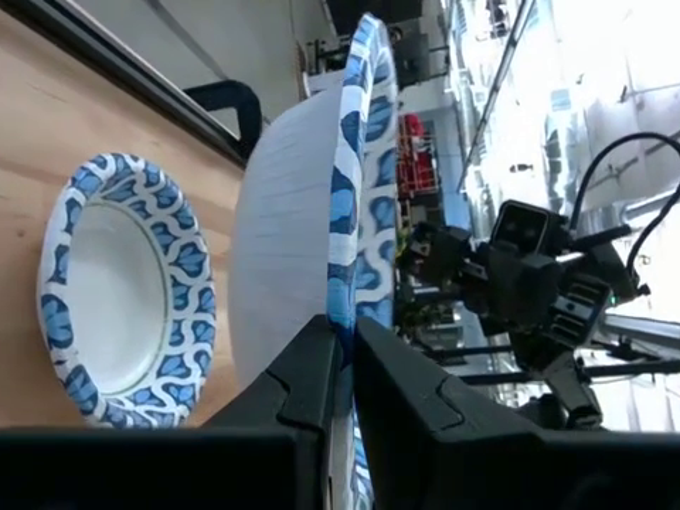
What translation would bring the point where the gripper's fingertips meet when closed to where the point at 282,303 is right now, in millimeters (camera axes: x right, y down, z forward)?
(-17, -7, 8)

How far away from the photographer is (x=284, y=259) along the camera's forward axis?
119mm

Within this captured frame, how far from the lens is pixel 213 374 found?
0.447 meters

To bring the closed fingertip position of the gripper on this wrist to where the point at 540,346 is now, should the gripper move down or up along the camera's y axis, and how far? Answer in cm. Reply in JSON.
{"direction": "down", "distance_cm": 6.4}

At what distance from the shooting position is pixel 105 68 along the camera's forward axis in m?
0.334

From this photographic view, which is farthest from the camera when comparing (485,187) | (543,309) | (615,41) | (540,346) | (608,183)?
(485,187)

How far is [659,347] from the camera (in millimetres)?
2490

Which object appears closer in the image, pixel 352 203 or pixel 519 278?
pixel 352 203

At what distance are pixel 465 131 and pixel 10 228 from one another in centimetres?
495.8

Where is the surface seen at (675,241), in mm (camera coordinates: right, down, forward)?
(2301, -92, 3308)

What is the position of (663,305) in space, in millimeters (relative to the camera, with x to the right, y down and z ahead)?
(2326, 364, 3451)

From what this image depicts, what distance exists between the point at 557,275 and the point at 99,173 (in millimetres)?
345

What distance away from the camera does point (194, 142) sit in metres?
0.478

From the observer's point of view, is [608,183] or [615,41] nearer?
[615,41]

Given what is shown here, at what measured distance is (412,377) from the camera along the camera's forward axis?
7.5 cm

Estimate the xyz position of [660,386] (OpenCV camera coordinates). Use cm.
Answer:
(250.4, 102.8, 374.0)

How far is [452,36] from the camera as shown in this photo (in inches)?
189.41

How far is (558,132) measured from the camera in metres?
4.529

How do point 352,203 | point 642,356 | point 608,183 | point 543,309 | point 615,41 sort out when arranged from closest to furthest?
point 352,203 < point 543,309 < point 642,356 < point 615,41 < point 608,183

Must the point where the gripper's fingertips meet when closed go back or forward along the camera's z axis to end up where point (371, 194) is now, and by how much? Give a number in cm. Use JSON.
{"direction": "forward", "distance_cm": 8.3}

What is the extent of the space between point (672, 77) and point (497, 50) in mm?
1760

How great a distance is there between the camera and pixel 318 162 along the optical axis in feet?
0.382

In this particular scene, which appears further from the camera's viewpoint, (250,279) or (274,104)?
(274,104)

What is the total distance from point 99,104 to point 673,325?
114.20 inches

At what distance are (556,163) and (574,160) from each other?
15.6 cm

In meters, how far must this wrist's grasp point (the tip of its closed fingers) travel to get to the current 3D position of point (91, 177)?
0.210

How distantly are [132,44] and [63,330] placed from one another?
2093mm
